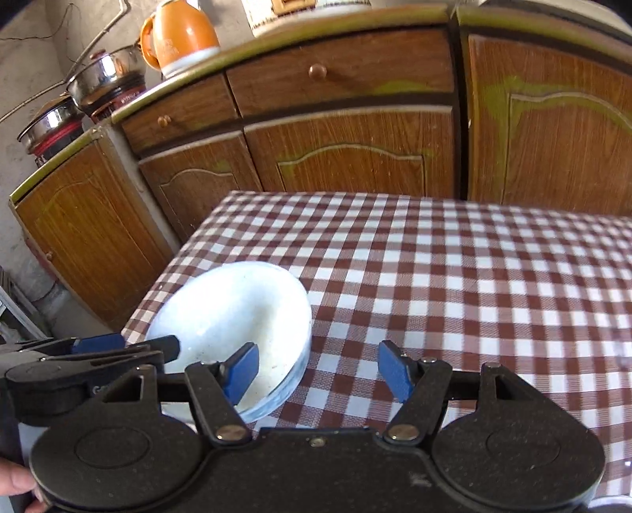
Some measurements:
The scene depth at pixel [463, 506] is 0.03 m.
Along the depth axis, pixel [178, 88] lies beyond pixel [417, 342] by 0.24 m.
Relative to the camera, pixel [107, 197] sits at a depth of 0.65 m.
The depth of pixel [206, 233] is 0.39 m.
